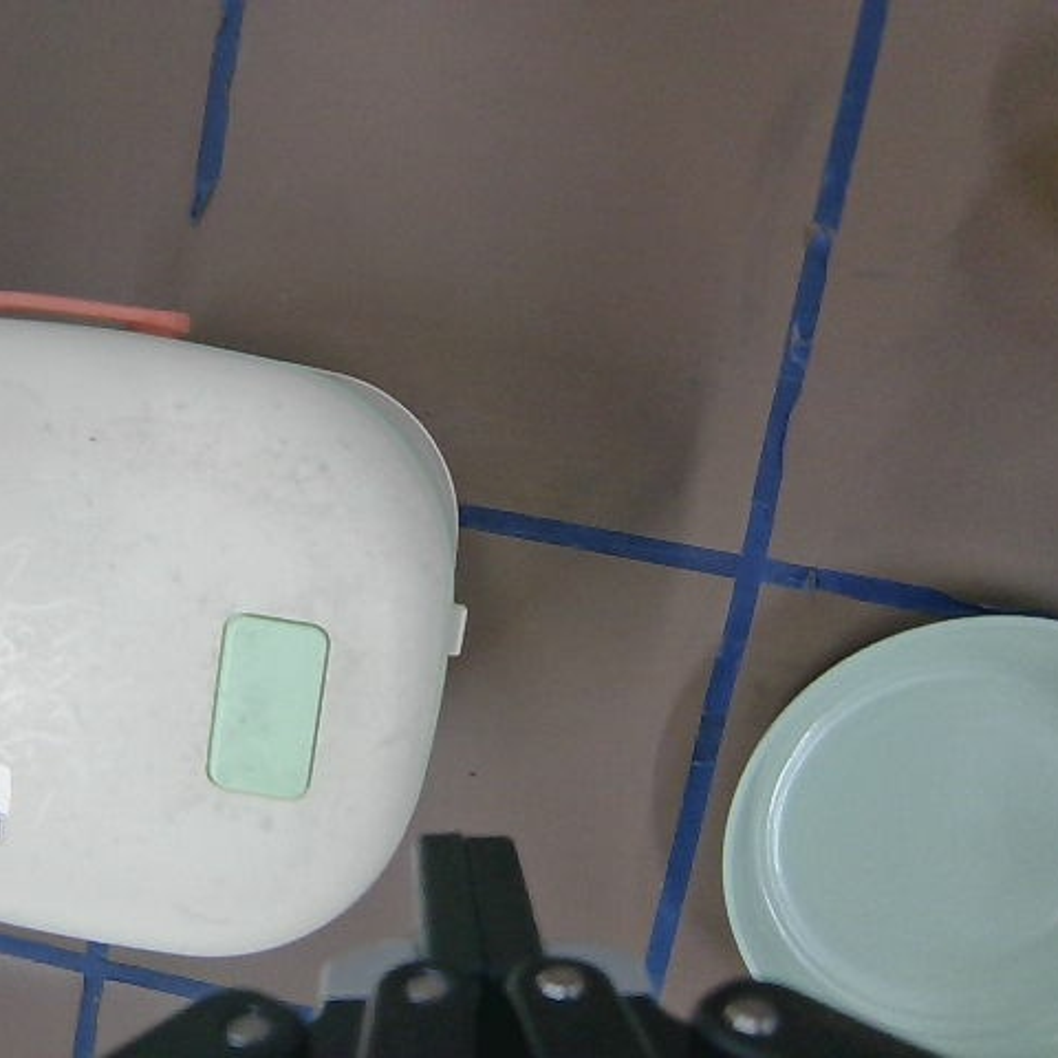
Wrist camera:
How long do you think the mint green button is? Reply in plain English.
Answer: From one end to the other, the mint green button is roughly 44 mm.
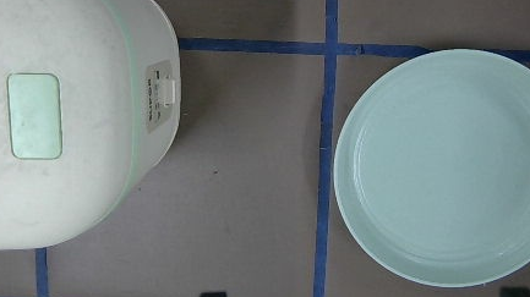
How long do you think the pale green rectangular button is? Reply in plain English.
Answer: From one end to the other, the pale green rectangular button is roughly 44 mm.
